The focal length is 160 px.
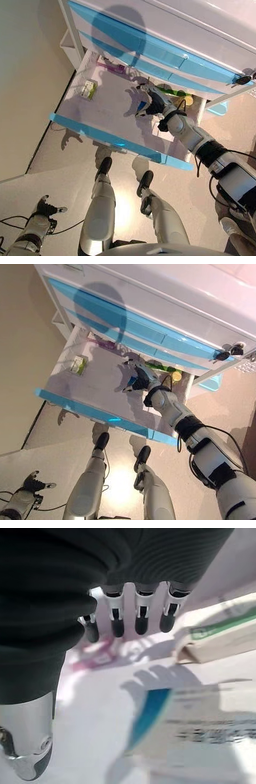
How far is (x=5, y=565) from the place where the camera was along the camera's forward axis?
0.040 m

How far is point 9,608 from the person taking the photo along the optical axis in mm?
44

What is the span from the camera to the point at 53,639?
55mm

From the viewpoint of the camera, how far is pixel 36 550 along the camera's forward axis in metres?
0.041

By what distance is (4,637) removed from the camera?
0.048m

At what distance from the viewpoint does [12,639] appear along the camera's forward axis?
0.161ft

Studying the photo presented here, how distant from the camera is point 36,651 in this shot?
0.173 ft
